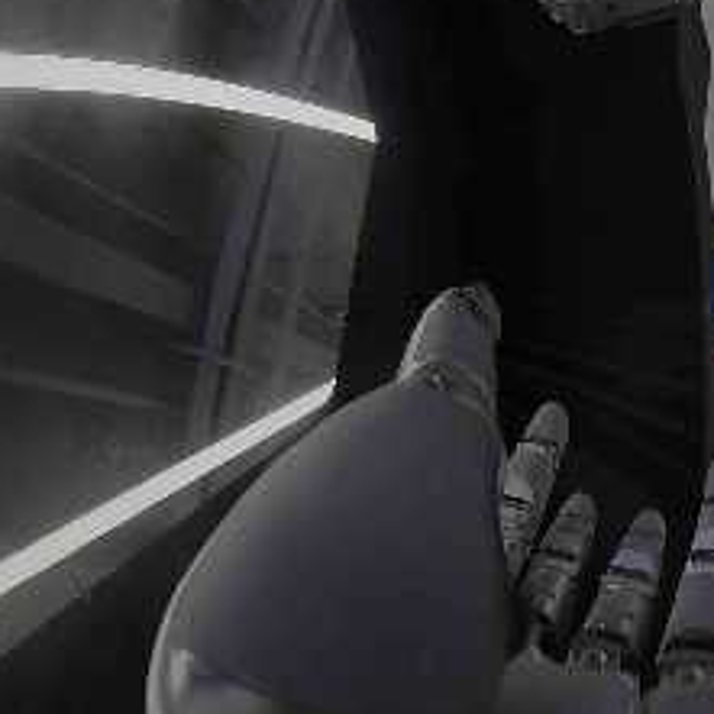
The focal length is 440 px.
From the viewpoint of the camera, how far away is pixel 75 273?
1.968 m

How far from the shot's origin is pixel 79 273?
78.08 inches

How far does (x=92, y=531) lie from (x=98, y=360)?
1046 mm

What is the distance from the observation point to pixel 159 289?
7.937ft

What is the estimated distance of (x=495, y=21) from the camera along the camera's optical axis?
113.4 centimetres

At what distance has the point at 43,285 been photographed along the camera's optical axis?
1834mm

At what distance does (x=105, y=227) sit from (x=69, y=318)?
15.94 inches

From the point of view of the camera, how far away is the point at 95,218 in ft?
6.540

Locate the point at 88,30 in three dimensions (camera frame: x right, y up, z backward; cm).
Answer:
(-134.9, 127.0, -174.7)

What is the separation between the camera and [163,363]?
8.328 ft

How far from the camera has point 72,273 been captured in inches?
76.91

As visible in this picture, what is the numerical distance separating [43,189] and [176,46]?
3.229 feet

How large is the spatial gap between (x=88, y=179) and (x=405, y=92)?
1560 millimetres

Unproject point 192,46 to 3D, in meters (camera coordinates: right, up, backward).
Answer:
(-0.991, 1.438, -2.264)

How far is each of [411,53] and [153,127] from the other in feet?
4.920

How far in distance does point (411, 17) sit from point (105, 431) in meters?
2.239

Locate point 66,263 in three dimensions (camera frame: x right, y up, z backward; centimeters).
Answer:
(-143.5, 36.6, -191.1)

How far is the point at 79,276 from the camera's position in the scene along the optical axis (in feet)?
6.518

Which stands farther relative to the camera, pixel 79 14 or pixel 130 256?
pixel 130 256
